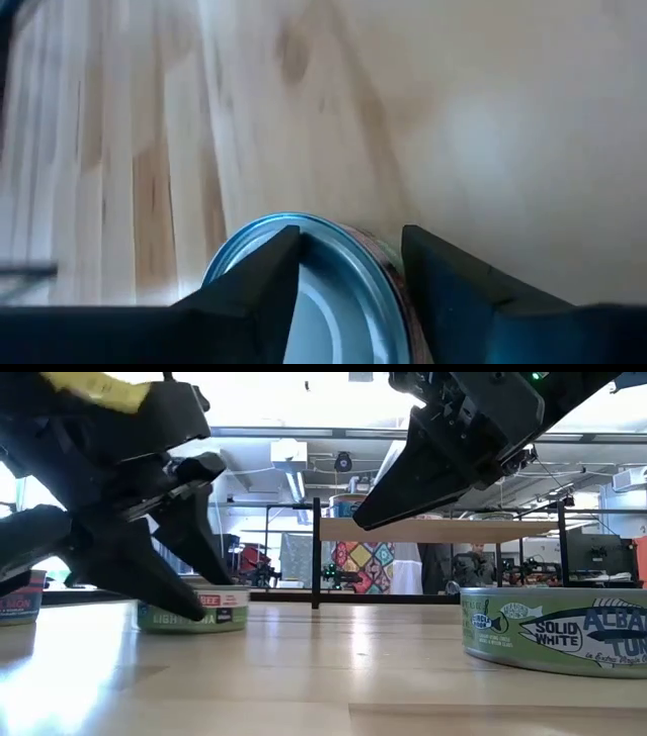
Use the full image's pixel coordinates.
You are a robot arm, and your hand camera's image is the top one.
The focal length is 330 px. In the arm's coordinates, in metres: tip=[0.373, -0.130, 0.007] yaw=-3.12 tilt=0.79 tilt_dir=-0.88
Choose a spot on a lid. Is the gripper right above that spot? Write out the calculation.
Lid: at (324, 303)
Where the gripper would land: (356, 242)
Error right in the image: about -0.006 m
Error up in the image: about -0.019 m
Image right, in the arm's axes = (cos(yaw), sin(yaw)) = (cos(-3.12), sin(-3.12)) = (-1.000, -0.022)
Image up, in the arm's axes = (-sin(yaw), cos(yaw)) = (0.022, -1.000)
Move = error right * image right + error up * image up = -0.006 * (-1.000, -0.022) + (-0.019) * (0.022, -1.000) = (0.006, 0.019) m
Target = tip + move = (0.373, -0.130) + (0.006, 0.019) = (0.379, -0.111) m
Distance to move = sqrt(0.006^2 + 0.019^2) = 0.01992 m
Lined up (within 0.02 m)? 0.01992 < 0.02, so yes
